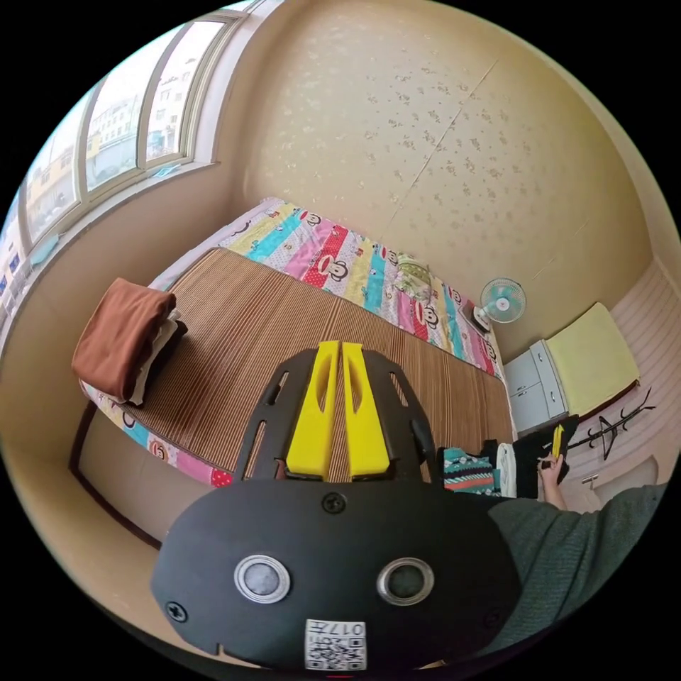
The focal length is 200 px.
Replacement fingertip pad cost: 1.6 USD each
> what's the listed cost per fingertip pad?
1.6 USD each
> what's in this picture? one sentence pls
A fisheye view from a gripper with yellow fingertips shows a bedroom with a mat-covered bed, folded fabric, a small fan and windows on the left.
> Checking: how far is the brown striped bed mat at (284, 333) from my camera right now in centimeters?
94.5 centimetres
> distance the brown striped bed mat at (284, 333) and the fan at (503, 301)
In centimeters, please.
194.2 centimetres
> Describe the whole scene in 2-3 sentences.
A bed with a colorful cartoon-print sheet and a brown slatted mat sits against a patterned beige wall, with folded brown fabric on one corner and clothes near the opposite side. Windows are on the left, and a small fan and a light-colored cabinet are on the right. A black gripper with yellow fingertips fills the lower foreground, and a person's arm in a dark green sleeve reaches in from the lower right, with the hand near another yellow-tipped tool.
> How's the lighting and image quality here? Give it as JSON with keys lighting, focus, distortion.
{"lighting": "daylight from the windows, which look bright and washed out", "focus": "mostly clear", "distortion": "strong fisheye with black corners"}
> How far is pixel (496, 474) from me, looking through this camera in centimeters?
77.9 centimetres
